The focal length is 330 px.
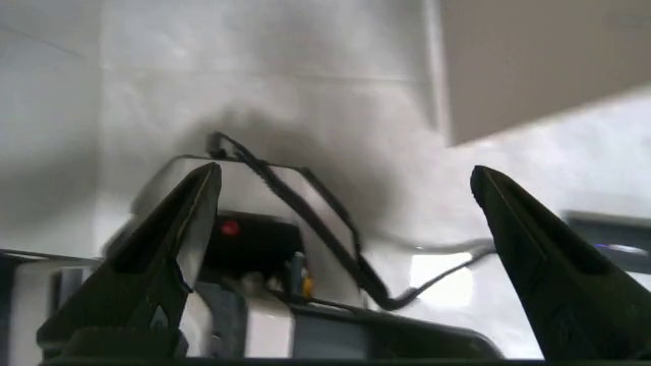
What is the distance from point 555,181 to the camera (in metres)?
0.72

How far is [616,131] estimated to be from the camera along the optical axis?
690 millimetres

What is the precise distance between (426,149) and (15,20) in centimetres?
93.7

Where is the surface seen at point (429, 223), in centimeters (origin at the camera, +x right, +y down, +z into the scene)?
(24.7, 9.4, 77.2)

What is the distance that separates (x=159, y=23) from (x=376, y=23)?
0.57 metres

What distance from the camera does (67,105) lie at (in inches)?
32.91

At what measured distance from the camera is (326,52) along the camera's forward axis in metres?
0.80

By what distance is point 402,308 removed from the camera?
0.79m

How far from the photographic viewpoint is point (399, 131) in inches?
30.62

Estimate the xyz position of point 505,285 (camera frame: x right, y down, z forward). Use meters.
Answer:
(0.410, 0.231, 0.745)

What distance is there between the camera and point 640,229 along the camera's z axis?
68.6 centimetres

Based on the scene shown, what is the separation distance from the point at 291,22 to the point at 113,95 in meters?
0.54

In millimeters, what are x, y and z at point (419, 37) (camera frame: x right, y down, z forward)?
(221, -335, 760)

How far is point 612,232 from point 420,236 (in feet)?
1.29

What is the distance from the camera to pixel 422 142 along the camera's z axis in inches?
30.25

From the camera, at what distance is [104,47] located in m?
0.91

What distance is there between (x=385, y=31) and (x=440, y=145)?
0.30m

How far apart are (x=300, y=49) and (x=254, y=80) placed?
13.9 cm
